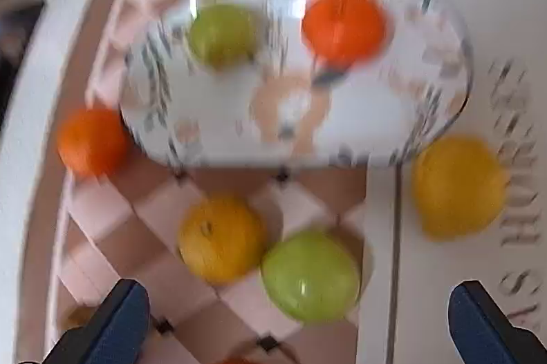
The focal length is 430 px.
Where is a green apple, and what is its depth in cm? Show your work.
Location: (309, 275)
Endpoints: (277, 243), (346, 313)
Size in the image = √((346 − 277)² + (313 − 243)²) = 98 px
Real size ≈ 6.0 cm
Depth = focal length × real size / size in the image = 430 × 6.0 / 98 = 26.3 cm
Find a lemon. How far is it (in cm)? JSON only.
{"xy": [459, 184], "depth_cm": 22.8}
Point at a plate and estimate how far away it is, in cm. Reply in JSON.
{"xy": [279, 110], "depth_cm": 31.9}
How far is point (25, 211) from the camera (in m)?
0.359
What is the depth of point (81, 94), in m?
0.383
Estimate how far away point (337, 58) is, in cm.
29.0
